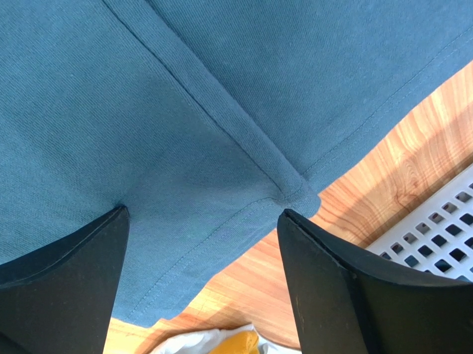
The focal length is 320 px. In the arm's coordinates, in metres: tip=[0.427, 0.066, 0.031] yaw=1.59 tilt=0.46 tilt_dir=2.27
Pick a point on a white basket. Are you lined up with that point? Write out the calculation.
White basket: pixel (457, 239)
Spot straight below the gripper: (193, 199)
Error right in the picture ≈ 0.154 m
Error up in the picture ≈ -0.043 m
Picture right, in the arm's axes = (cos(yaw), sin(yaw)) = (cos(1.59), sin(1.59)) = (-0.019, 1.000)
Picture up, in the arm's axes = (-sin(yaw), cos(yaw)) = (-1.000, -0.019)
Move = error right * picture right + error up * picture up = 0.154 * (-0.019, 1.000) + (-0.043) * (-1.000, -0.019) = (0.040, 0.155) m
New position = tip + move = (0.427, 0.066) + (0.040, 0.155) = (0.467, 0.221) m
Length of the move = sqrt(0.040^2 + 0.155^2) = 0.160 m
Lined up (within 0.02 m)? 0.160 >= 0.02, so no
